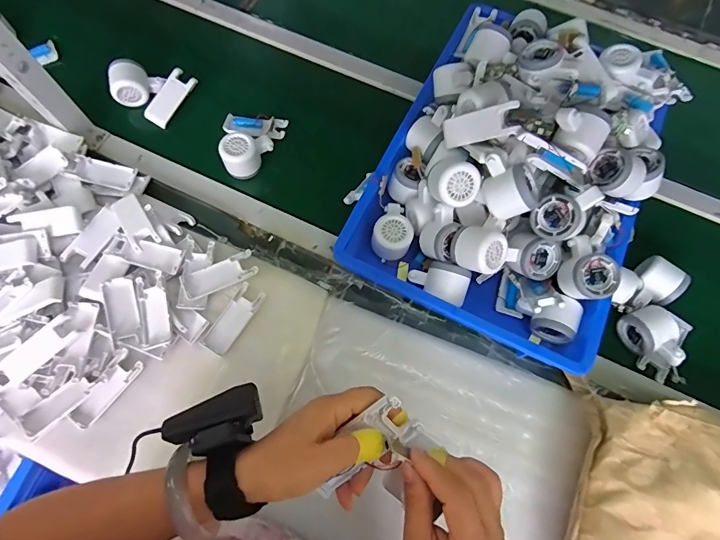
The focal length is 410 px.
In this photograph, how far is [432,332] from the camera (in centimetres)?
58.9

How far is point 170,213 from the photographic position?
2.060 feet

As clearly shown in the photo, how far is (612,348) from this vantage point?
1.947 ft

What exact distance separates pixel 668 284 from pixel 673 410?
0.617ft

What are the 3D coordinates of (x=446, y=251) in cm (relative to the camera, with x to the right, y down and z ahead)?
(12.0, -2.6, 55.9)

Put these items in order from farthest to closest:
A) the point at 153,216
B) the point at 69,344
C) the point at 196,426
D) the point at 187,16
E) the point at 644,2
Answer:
the point at 644,2, the point at 187,16, the point at 153,216, the point at 69,344, the point at 196,426

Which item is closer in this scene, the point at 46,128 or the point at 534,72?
the point at 534,72

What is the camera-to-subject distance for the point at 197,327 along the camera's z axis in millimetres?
564

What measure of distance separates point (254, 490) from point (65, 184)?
0.576m

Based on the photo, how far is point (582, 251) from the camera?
0.532 metres

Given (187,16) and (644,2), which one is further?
(644,2)

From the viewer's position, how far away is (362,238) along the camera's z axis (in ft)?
1.943

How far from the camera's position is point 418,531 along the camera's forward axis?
11.27 inches

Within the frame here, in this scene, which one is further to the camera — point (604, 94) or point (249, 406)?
point (604, 94)

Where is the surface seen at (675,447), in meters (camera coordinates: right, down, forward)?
(0.370, 0.209, 0.475)

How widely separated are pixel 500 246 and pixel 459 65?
0.291m

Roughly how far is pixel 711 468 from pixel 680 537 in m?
0.084

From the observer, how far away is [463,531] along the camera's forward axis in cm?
26.5

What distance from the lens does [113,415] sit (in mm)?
531

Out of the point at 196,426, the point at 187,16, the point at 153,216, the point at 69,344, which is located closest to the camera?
the point at 196,426

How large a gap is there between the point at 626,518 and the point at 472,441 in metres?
0.177

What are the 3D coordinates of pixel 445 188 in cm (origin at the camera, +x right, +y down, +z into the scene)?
(10.8, -10.3, 51.4)

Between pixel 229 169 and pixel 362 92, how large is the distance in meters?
0.309
